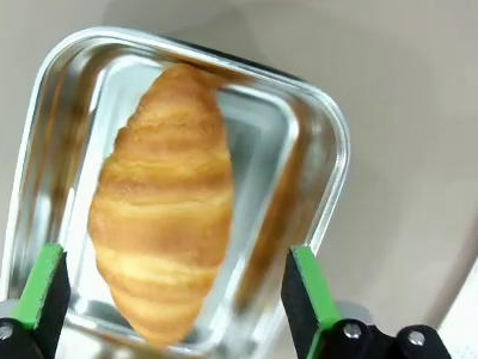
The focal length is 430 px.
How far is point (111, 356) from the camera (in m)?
0.233
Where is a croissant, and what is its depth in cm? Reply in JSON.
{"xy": [160, 204], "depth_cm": 18.1}
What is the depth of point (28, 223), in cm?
19.2
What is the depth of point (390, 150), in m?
0.212
